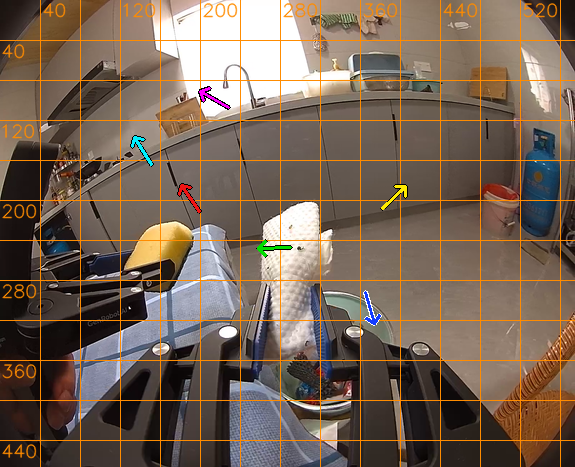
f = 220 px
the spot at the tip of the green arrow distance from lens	52.3 inches
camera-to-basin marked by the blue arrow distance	13.9 inches
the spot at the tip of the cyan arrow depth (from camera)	57.2 inches
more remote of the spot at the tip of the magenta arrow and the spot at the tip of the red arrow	the spot at the tip of the magenta arrow
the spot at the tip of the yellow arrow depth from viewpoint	45.3 inches
